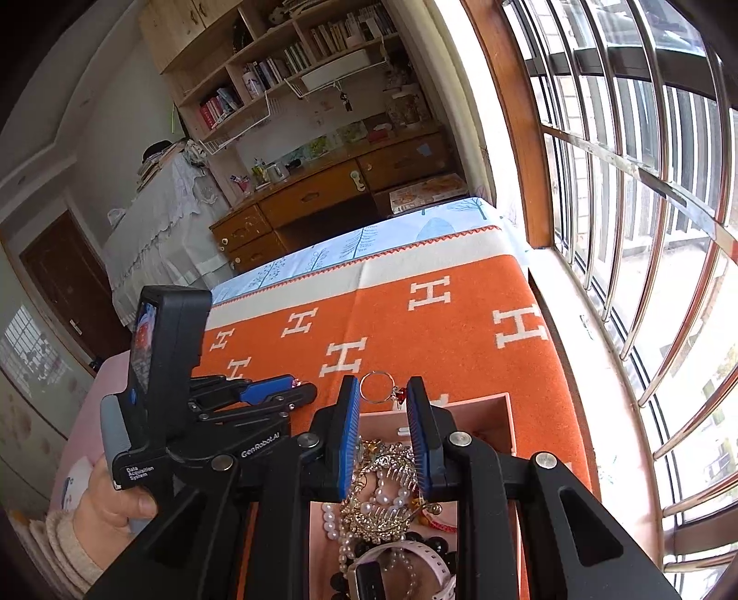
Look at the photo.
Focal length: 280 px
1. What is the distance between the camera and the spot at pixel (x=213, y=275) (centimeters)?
139.6 centimeters
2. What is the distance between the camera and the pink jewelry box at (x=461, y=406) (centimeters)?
14.6 centimeters
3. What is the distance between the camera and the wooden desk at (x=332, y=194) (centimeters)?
109.9 centimeters
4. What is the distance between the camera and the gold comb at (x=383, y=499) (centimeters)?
15.4 centimeters
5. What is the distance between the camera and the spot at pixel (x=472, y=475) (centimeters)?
5.7 centimeters
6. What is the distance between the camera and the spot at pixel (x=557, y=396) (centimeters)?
16.2 centimeters
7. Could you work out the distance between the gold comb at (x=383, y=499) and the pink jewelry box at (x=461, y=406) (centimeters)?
8.4 centimeters
